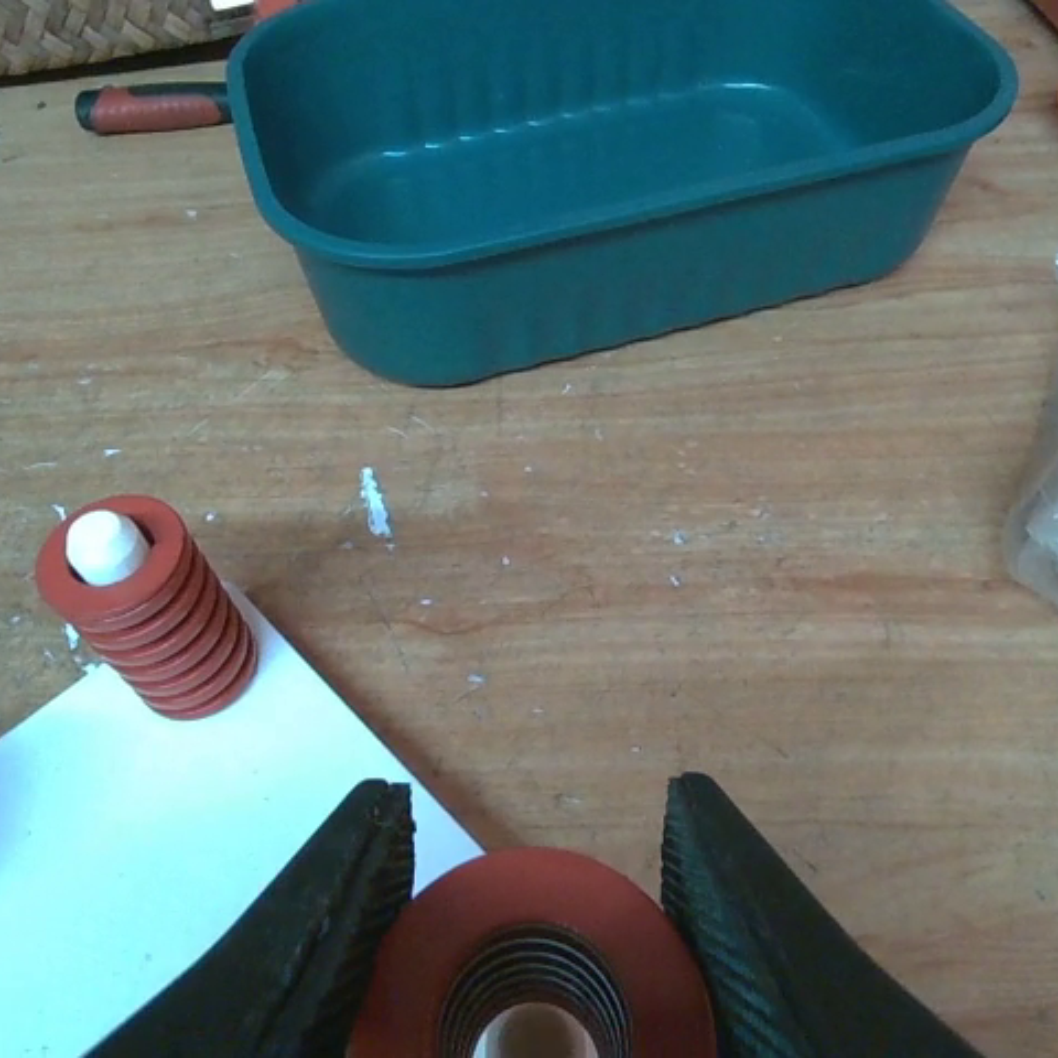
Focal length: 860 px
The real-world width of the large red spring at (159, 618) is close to 0.03 meters.
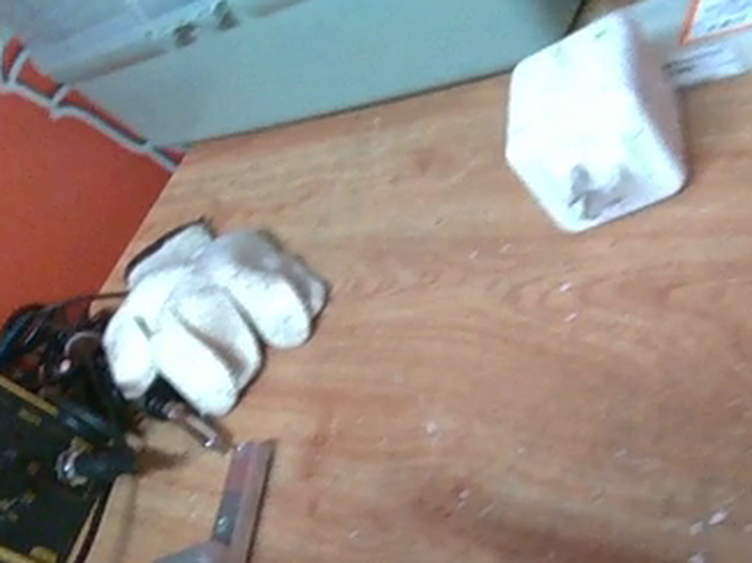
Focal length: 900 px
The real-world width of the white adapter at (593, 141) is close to 0.07 meters.
